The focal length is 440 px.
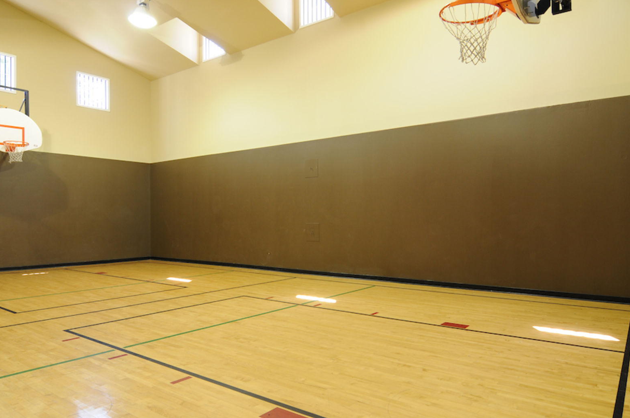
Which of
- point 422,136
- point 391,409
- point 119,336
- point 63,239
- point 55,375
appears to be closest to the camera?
point 391,409

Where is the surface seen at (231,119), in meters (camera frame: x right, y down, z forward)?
(-1.64, -1.76, 8.63)

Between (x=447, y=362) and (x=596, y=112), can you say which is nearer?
(x=447, y=362)

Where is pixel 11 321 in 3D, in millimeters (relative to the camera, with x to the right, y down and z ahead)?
(-2818, 1042, 4023)

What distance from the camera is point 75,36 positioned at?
8.79 metres

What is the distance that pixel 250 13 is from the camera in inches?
290

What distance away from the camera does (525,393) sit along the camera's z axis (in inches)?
91.6

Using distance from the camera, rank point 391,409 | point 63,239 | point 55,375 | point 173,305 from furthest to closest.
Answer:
point 63,239, point 173,305, point 55,375, point 391,409

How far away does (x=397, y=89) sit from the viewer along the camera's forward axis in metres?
6.41

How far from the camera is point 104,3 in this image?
756 cm

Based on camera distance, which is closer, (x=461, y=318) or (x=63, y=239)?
(x=461, y=318)

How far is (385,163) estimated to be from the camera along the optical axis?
21.3 feet

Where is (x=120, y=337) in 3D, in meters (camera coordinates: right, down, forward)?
(-1.56, 1.02, 3.48)

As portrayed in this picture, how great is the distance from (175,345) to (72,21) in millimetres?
7625

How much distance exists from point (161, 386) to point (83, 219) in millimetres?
7789

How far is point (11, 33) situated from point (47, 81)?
0.95 metres

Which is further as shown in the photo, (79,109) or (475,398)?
(79,109)

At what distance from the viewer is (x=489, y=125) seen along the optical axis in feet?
18.4

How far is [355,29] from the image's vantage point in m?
6.85

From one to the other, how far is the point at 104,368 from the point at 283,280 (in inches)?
163

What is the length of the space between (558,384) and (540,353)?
60 centimetres

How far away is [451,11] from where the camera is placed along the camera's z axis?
582cm

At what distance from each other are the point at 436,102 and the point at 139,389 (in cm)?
513
